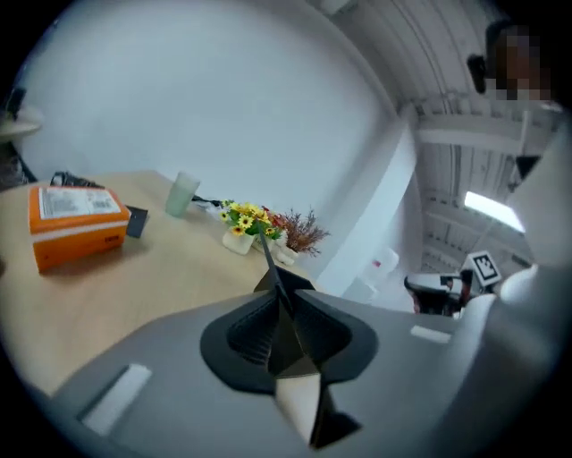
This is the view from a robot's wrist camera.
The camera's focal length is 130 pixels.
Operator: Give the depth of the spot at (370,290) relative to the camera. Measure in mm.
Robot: 1256 mm
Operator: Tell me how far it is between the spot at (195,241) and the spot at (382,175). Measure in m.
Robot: 1.36 m
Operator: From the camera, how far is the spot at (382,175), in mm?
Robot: 984 mm
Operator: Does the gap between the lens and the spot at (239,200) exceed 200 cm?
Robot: No
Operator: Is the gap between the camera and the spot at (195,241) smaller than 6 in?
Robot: No
